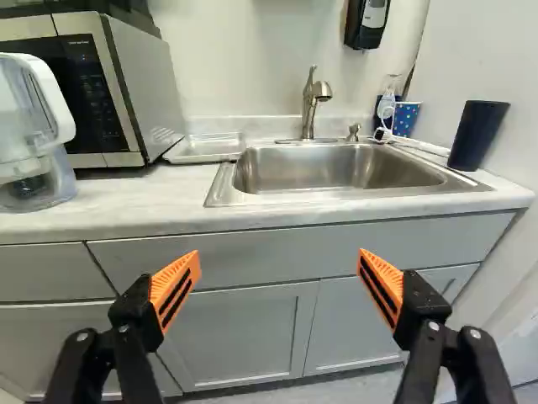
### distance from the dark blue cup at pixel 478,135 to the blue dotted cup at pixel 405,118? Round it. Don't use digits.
Thirty-one centimetres.

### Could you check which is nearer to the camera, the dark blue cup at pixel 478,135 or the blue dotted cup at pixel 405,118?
The dark blue cup.

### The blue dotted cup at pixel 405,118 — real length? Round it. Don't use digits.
Twelve centimetres.

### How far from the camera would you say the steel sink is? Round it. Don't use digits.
Eighty-three centimetres.

